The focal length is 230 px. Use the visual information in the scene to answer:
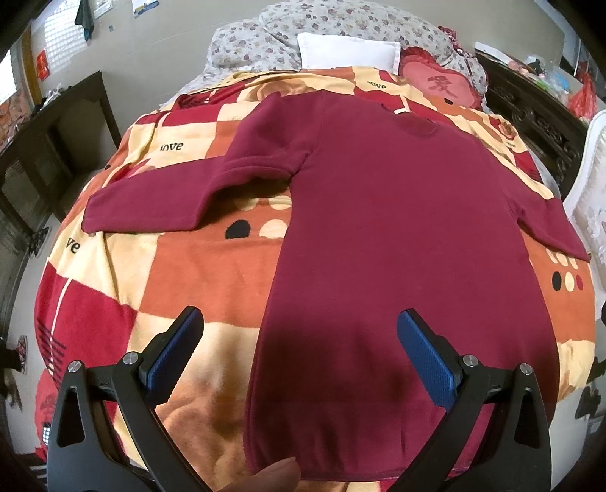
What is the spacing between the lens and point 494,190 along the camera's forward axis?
270 millimetres

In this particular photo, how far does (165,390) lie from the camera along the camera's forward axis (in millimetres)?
64

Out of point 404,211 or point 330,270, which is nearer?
point 330,270

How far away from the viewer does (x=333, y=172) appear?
11.22 inches

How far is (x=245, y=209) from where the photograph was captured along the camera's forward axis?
0.264 m

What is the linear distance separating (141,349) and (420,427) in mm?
254

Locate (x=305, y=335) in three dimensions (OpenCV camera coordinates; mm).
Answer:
(5, 71, 178)

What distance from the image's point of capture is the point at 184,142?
0.327 m

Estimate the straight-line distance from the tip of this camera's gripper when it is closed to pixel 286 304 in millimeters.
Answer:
64

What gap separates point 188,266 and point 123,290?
8.2 centimetres

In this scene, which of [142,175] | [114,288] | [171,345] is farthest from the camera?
[142,175]

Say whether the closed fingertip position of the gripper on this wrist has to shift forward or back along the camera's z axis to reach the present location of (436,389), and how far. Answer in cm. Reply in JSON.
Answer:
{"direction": "back", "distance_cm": 6.6}

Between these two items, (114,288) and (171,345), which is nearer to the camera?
(171,345)

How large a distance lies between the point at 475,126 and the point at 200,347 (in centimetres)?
73.9

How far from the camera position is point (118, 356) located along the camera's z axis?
0.513 feet

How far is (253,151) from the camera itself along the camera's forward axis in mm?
238

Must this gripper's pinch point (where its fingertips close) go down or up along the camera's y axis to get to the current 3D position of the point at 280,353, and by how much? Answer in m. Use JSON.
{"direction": "down", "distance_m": 0.048}

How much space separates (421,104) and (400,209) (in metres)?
0.435

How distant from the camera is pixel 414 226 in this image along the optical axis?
241 mm

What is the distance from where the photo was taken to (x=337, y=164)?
29.2 centimetres

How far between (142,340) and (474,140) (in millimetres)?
565

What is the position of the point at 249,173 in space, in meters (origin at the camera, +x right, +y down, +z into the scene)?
(-0.051, -0.075, 0.225)

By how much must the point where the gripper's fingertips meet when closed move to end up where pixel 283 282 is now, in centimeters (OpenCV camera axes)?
(-1.4, -0.4, 7.3)

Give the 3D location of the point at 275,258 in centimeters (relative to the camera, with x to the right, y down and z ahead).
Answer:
(-2.4, 1.1, 22.9)

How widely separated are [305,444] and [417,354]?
0.388 ft

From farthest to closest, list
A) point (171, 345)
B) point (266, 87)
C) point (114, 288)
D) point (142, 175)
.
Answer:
1. point (266, 87)
2. point (142, 175)
3. point (114, 288)
4. point (171, 345)
